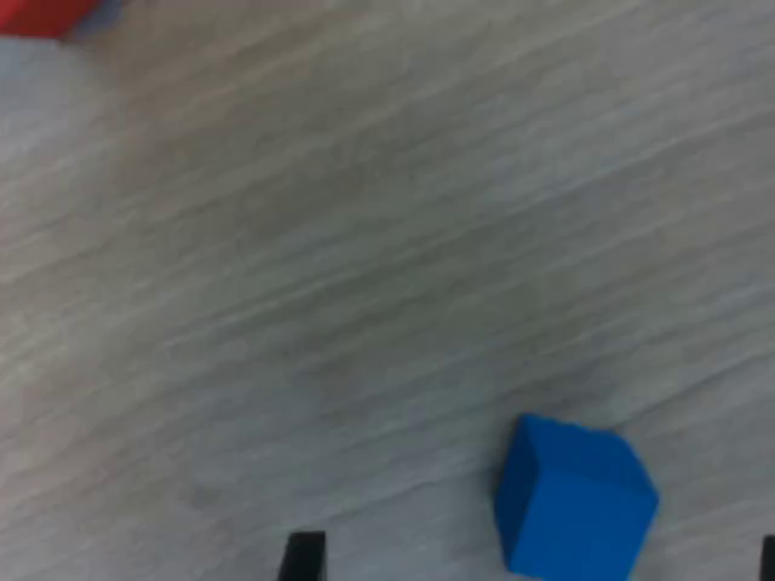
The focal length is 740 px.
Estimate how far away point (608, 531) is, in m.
0.150
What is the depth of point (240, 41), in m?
0.151
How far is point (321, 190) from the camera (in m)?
0.159
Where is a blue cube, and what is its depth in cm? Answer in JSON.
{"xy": [577, 499], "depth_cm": 14.9}
